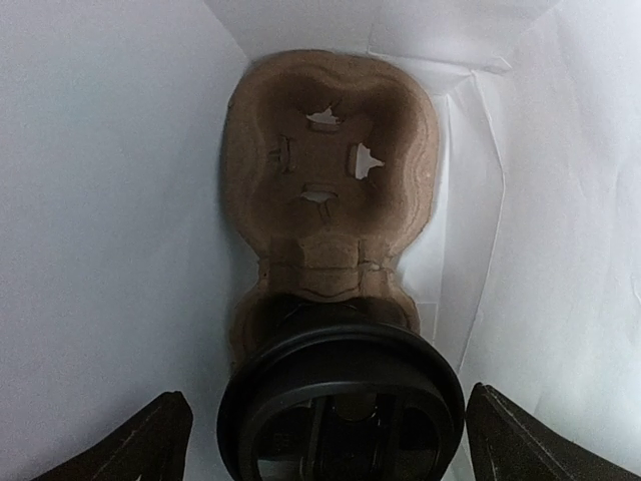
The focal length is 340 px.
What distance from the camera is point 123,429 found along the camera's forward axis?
67 mm

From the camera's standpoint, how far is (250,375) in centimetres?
10.7

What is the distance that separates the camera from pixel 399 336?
11.1cm

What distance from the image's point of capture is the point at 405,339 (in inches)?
4.33

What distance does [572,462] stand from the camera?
0.047 m

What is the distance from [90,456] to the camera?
5.4 cm

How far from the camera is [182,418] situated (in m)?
0.096

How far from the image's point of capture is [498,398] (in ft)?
0.266
